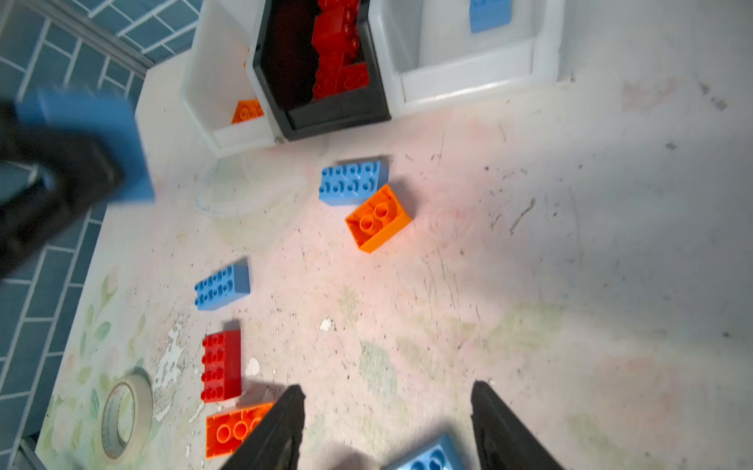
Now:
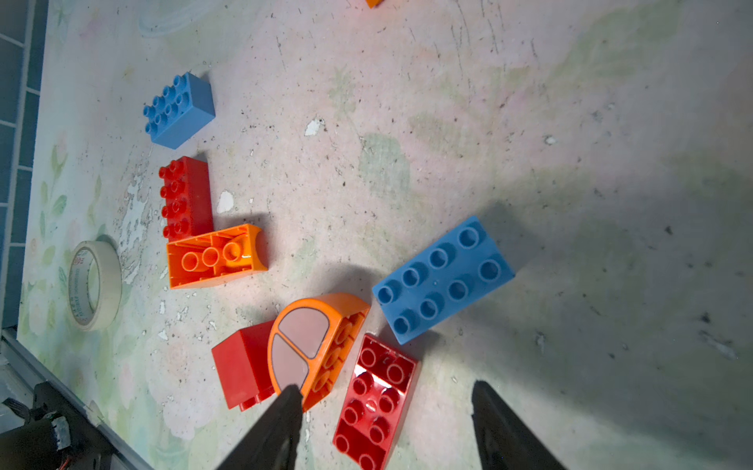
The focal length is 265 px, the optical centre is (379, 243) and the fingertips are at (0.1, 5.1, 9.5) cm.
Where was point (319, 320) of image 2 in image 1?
out of view
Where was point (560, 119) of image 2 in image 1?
[497, 368]
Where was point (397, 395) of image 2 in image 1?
out of view
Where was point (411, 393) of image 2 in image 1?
out of view
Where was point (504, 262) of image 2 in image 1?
out of view
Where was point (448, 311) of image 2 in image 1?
out of view
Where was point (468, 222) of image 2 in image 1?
[439, 437]
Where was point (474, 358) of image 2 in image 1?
out of view
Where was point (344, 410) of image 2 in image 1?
out of view
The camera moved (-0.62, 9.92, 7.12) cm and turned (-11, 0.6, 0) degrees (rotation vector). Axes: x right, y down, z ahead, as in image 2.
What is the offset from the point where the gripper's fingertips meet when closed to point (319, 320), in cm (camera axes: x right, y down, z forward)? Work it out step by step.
Same point in image 1: out of view, so can't triangulate
Estimated depth ≈ 14.1 cm
Right of the camera ≈ -3.2 cm
Down from the camera ≈ 3.8 cm
Offset = (right, down, depth) − fingertips = (-3.2, 3.8, 14.1) − (0.1, 5.1, 9.5) = (-3.3, -1.3, 4.6) cm
If I closed now, would that point be between the fingertips? no
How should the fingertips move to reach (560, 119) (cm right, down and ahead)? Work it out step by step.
Same point in image 1: (497, 368)
Lens distortion: small, but non-square pixels can throw off triangulation
Estimated depth ≈ 12.5 cm
Right of the camera ≈ 8.5 cm
Down from the camera ≈ -5.5 cm
Offset = (right, down, depth) − fingertips = (8.5, -5.5, 12.5) − (0.1, 5.1, 9.5) = (8.4, -10.6, 3.0) cm
If I closed now, would that point be between the fingertips? no
